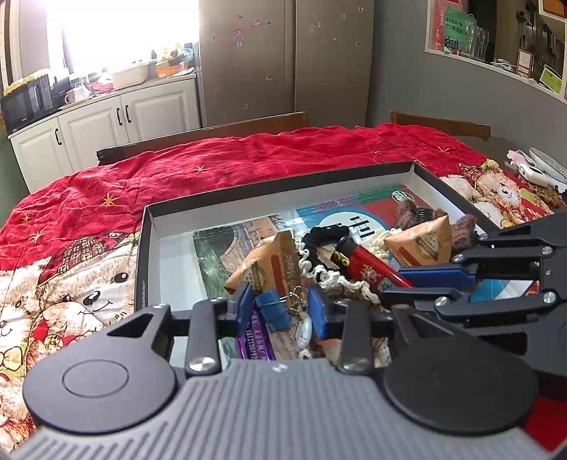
- The red teddy-bear cloth at (71, 283) is how far from the camera? Answer in a sentence.
- Looking through the camera, the red teddy-bear cloth at (71, 283) is about 7.5 in away.
- From the camera's point of view, is the blue binder clip at (273, 310) more than 10 in away? Write 1 for yes and 0 for no.
- 0
- I want to know how far pixel (461, 279) is from the camera. Answer in a sentence.
- In camera coordinates, pixel (461, 279) has a depth of 5.3 in.
- Tell me the distance from the viewpoint to the shallow black box at (284, 189). Answer in a sentence.
- The z-distance from the camera to the shallow black box at (284, 189) is 10.3 in.
